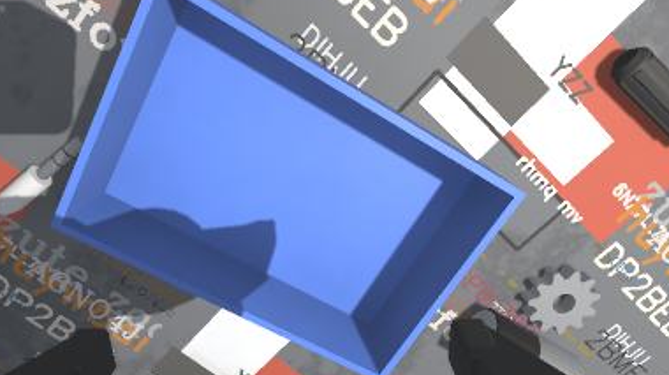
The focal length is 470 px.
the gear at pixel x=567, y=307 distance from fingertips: 209 mm
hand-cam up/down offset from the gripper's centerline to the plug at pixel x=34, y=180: up 10 mm
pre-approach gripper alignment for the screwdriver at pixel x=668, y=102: right 173 mm, then up 47 mm
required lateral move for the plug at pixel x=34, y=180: left
